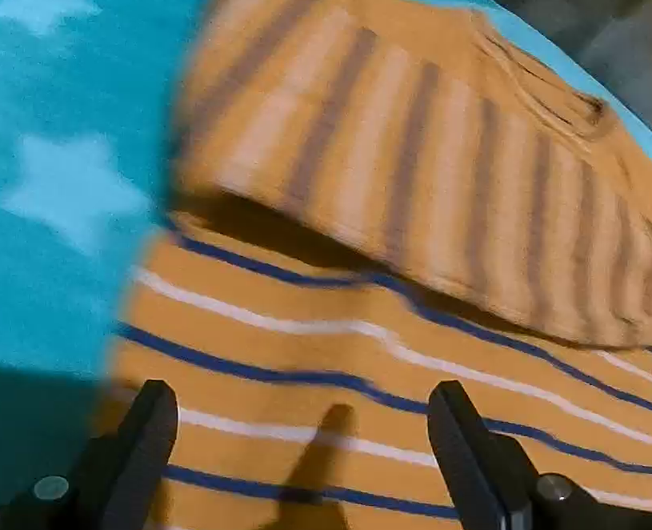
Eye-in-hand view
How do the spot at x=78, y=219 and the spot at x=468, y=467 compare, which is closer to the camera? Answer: spot at x=468, y=467
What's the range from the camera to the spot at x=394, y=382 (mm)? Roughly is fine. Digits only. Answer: 190
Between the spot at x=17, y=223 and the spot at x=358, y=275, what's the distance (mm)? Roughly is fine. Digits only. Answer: 133
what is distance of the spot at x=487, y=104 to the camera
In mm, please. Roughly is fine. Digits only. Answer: 256
